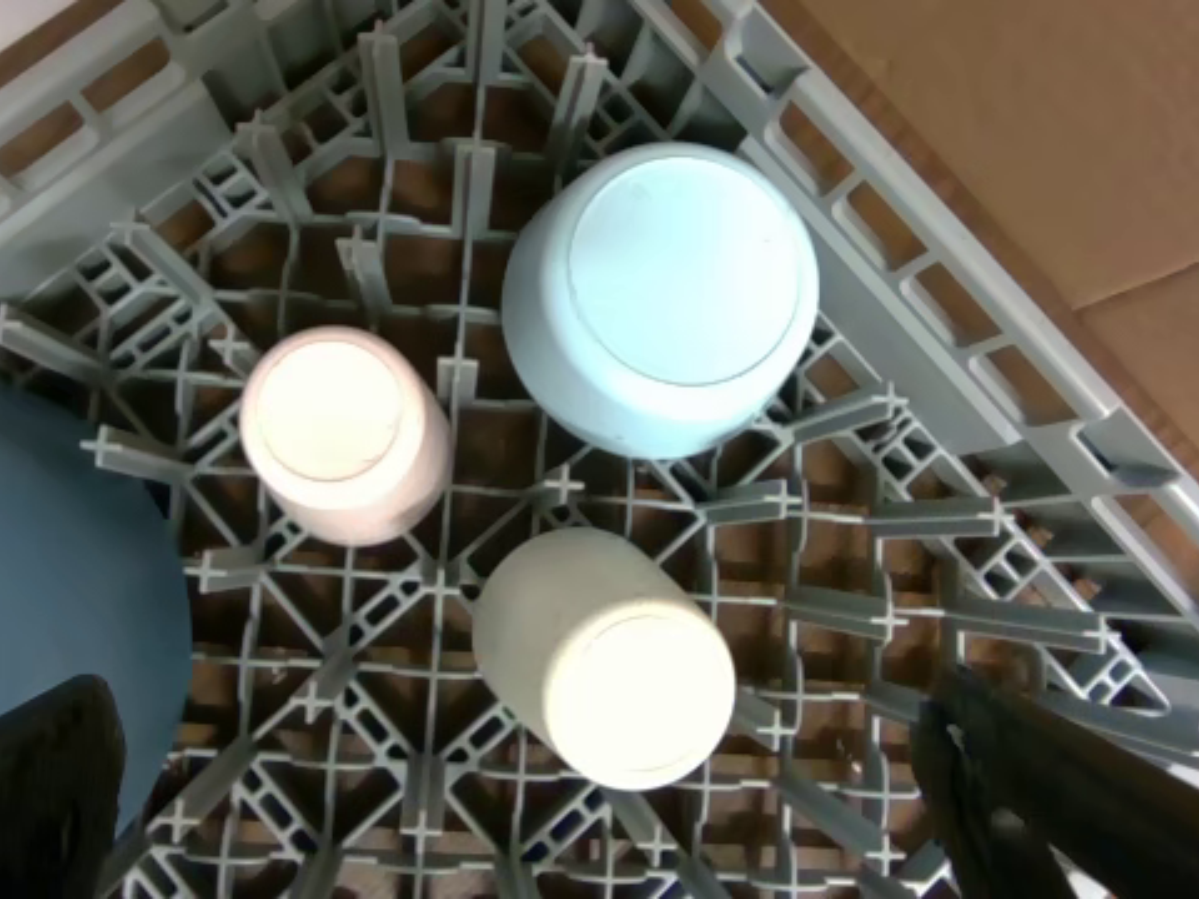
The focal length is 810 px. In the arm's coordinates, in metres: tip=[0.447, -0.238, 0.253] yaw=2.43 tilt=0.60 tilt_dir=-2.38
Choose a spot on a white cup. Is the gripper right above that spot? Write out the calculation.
White cup: at (603, 658)
Where the gripper would land: (469, 631)
Error right in the picture ≈ 0.036 m
Error up in the picture ≈ -0.003 m
Picture right, in the arm's axes = (cos(yaw), sin(yaw)) = (cos(2.43), sin(2.43)) = (-0.757, 0.653)
Picture up, in the arm's axes = (-sin(yaw), cos(yaw)) = (-0.653, -0.757)
Move = error right × picture right + error up × picture up = 0.036 × (-0.757, 0.653) + (-0.003) × (-0.653, -0.757) = (-0.025, 0.026) m
New position = tip + move = (0.447, -0.238) + (-0.025, 0.026) = (0.422, -0.212) m
Length of the move = √((-0.025)² + 0.026²) = 0.036 m
Lined up (within 0.02 m)? 0.036 ≥ 0.02, so no
